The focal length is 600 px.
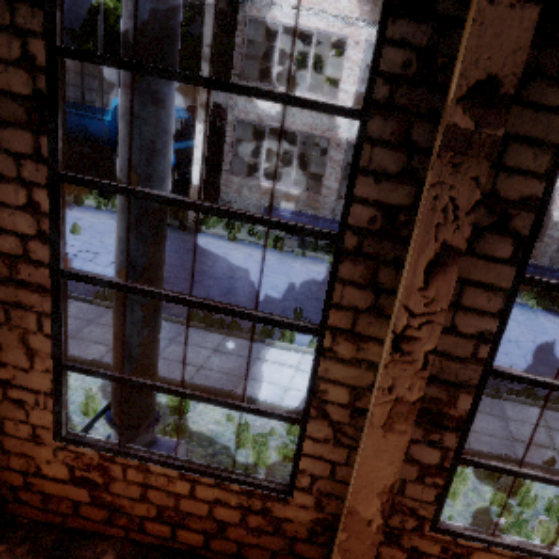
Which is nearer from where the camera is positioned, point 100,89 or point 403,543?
point 403,543

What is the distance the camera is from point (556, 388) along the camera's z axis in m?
5.68

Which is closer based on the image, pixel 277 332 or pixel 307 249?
pixel 277 332

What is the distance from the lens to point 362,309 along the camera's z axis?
231 inches

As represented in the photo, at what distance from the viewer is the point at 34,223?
251 inches

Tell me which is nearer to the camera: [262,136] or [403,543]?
[403,543]

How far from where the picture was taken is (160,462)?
6915mm

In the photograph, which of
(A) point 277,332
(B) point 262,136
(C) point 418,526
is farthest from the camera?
(B) point 262,136

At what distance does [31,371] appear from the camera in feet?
22.6

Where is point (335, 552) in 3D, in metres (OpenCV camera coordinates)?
(0.58, 2.81, 5.77)

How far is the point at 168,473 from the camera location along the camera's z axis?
6.90 meters

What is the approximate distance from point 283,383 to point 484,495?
5018 mm

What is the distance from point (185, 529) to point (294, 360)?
754 centimetres

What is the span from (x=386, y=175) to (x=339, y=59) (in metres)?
49.9

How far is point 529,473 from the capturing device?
5.97 m

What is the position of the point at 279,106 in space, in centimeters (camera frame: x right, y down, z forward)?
(13, -639, 2489)

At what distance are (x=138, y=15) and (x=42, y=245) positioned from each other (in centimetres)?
245

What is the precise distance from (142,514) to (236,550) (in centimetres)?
124

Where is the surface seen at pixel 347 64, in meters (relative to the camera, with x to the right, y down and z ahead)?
(2.62, -7.60, 23.77)

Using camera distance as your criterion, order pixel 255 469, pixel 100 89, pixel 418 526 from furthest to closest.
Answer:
pixel 100 89
pixel 255 469
pixel 418 526

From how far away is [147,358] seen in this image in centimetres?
781

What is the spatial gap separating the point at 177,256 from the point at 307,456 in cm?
1503

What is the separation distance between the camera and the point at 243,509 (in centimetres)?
682
